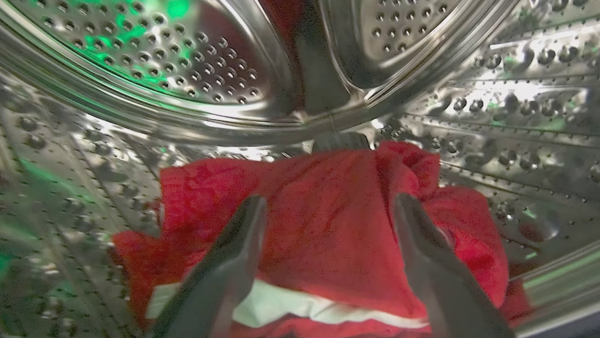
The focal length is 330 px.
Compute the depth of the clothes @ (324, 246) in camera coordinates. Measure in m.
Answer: The camera is 0.188 m from the clothes @ (324, 246).
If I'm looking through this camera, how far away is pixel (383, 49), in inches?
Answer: Its depth is about 13.7 in.
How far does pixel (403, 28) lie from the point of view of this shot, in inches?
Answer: That's 13.1 in.
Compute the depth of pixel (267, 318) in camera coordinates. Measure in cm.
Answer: Around 17.6 cm.
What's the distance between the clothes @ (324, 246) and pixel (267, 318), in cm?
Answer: 4.9 cm
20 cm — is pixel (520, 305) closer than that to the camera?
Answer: Yep.
